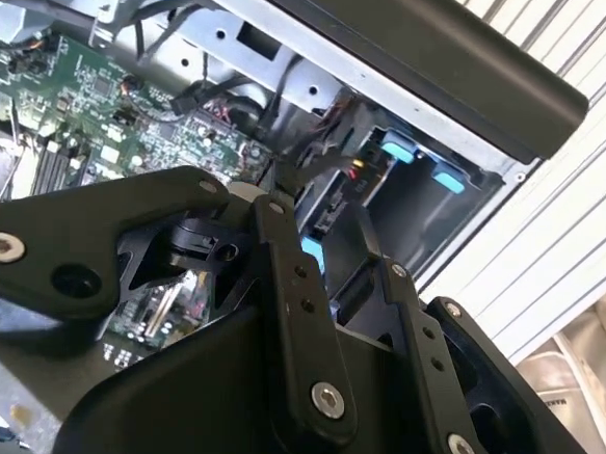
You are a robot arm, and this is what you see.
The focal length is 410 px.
* **camera range to point (202, 194) (centimetres):** 10.1
* **point (504, 262) camera distance (centimetres):** 42.0
* **further back: point (347, 412) or point (480, 338):** point (480, 338)
* **point (403, 300) depth (centimetres):** 10.4
* **nearer the camera, point (136, 308) or point (22, 216):** point (22, 216)
